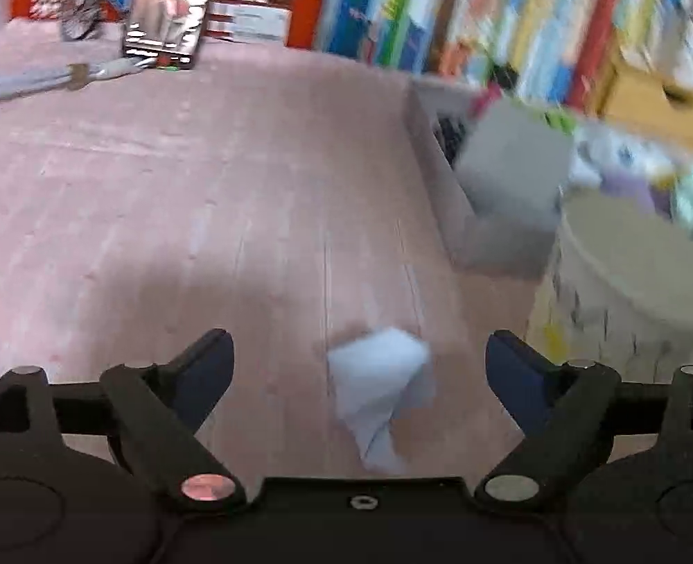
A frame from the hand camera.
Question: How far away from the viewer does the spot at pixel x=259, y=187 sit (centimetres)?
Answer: 29.6 centimetres

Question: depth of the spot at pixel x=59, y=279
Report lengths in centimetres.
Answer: 20.6 centimetres

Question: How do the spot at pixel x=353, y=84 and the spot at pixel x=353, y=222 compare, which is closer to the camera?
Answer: the spot at pixel x=353, y=222

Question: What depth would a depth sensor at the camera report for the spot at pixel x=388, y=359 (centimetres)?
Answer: 21.2 centimetres

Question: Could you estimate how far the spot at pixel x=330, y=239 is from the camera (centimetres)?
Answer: 27.2 centimetres

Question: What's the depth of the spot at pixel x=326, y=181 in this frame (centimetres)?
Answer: 31.7 centimetres

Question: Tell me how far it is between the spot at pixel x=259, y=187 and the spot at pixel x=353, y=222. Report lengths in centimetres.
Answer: 6.0 centimetres

